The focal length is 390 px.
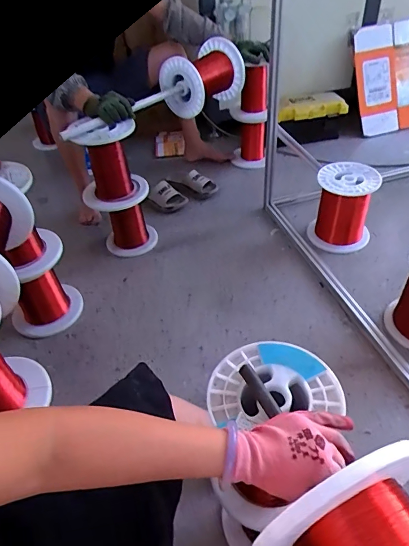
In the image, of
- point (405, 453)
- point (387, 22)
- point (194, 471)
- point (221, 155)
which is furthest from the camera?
point (221, 155)

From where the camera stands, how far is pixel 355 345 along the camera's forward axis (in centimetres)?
106.4

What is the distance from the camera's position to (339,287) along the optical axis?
1245 mm

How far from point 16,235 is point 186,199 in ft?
2.552

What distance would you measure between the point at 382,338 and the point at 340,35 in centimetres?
139.0

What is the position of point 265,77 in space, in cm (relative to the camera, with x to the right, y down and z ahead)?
(23.5, -75.8, 152.8)

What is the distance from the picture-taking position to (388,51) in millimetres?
1845

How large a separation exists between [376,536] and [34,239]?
40.11 inches

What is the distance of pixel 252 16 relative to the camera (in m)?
1.591

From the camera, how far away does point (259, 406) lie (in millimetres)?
499

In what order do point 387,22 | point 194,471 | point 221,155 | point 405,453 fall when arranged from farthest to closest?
point 221,155
point 387,22
point 194,471
point 405,453

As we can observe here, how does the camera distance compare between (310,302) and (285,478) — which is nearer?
(285,478)

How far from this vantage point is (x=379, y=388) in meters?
0.960

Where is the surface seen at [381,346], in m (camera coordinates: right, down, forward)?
(0.475, 0.198, 1.058)

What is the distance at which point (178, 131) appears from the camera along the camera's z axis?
80.68 inches

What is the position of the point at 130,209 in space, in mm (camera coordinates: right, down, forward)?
(-232, -198, 1240)

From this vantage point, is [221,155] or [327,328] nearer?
[327,328]

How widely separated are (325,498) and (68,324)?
3.212ft

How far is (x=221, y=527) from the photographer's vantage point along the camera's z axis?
765mm

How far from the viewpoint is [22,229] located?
892 millimetres

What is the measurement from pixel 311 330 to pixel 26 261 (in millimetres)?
821

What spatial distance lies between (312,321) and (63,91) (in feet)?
3.423

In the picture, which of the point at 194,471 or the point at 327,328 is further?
the point at 327,328
